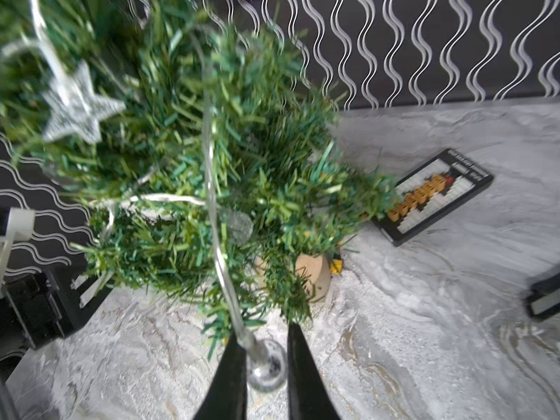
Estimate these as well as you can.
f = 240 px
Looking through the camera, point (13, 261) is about 0.51 m away.
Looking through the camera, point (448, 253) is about 0.29 m away.
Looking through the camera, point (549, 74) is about 0.34 m away.
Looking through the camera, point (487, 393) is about 0.23 m away.
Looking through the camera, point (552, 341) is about 0.23 m away.
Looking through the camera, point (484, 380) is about 0.23 m away.
